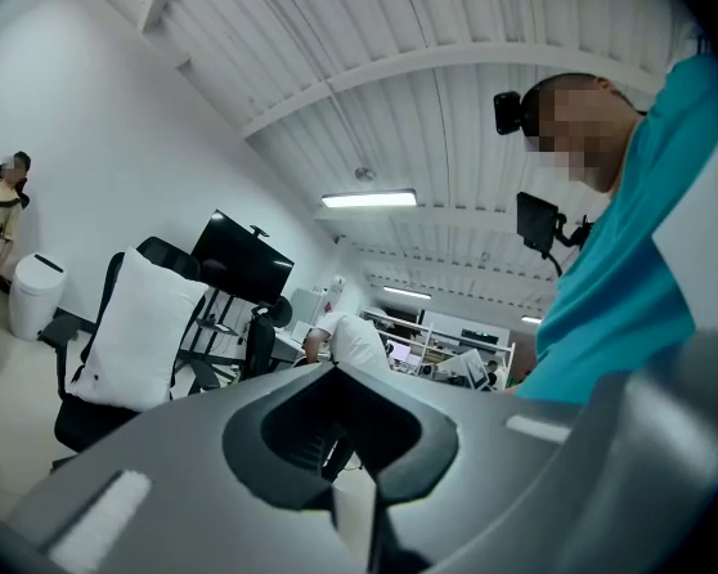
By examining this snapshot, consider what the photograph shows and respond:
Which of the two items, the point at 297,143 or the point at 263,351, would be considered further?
the point at 297,143

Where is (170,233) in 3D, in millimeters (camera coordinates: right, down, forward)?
(-1877, -507, 1393)

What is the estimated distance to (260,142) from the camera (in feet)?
6.351

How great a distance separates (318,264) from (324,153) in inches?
77.95

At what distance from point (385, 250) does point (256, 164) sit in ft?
8.921

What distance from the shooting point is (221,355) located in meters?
2.159

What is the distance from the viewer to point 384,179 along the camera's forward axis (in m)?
2.135

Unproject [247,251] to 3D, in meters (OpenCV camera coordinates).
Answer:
(-1.205, -0.375, 1.889)

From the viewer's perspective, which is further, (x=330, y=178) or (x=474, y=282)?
(x=474, y=282)

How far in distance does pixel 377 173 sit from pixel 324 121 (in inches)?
32.48

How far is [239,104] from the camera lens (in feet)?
4.637

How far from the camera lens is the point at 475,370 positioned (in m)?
0.285

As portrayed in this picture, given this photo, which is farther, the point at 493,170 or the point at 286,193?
the point at 286,193

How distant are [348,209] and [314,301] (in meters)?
1.527

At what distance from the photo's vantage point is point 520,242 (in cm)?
220.3

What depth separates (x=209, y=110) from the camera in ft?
4.197

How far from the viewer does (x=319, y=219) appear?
3161 mm
